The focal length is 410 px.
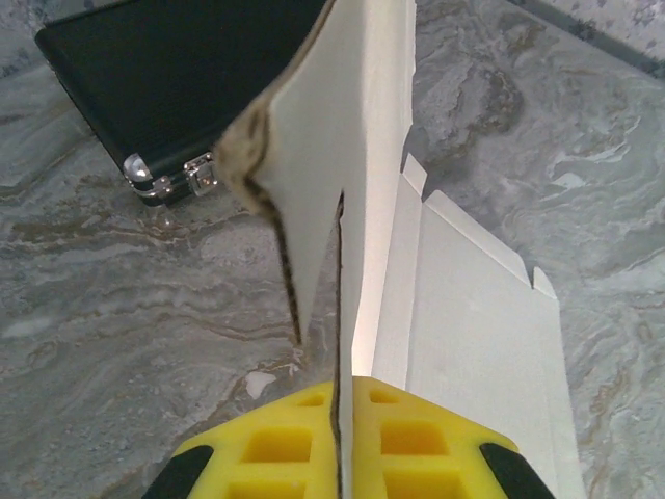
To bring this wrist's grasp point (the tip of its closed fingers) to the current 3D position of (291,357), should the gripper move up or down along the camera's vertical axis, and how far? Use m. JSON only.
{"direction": "down", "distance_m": 0.047}

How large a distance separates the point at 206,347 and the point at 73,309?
4.31 inches

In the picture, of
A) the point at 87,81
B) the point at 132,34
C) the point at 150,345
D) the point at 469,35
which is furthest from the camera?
the point at 469,35

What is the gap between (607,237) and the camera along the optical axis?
15.32 inches

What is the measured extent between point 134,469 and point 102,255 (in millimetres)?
169

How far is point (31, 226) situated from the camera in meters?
0.34

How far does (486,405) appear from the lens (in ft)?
0.87

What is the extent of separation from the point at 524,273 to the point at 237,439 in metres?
0.34

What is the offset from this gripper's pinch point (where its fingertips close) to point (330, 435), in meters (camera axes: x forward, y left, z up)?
(-0.027, 0.002, 0.005)

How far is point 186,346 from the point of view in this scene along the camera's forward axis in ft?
1.01

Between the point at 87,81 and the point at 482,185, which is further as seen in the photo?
the point at 482,185

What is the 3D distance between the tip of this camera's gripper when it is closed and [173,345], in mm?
252

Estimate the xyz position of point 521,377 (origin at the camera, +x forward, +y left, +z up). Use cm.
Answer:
(28.6, -12.9, -9.0)

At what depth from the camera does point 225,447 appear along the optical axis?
0.206 ft

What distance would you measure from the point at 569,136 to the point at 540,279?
0.634 ft

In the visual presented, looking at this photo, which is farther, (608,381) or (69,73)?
(69,73)

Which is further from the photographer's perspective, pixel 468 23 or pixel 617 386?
pixel 468 23

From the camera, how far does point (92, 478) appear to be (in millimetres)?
263

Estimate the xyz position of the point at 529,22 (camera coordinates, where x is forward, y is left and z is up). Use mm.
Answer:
(548, -261, 310)

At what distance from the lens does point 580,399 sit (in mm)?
314

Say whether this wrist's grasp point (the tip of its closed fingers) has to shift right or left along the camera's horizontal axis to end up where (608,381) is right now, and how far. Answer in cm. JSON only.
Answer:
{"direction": "right", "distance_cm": 21.5}

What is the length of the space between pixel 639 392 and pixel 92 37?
553 millimetres

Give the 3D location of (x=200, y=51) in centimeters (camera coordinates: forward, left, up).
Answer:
(36.7, 12.5, 18.0)

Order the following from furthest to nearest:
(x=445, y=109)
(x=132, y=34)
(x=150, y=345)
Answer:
1. (x=445, y=109)
2. (x=132, y=34)
3. (x=150, y=345)

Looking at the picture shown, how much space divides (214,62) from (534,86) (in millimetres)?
370

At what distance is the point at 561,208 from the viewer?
40.1 centimetres

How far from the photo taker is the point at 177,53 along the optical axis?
36.3cm
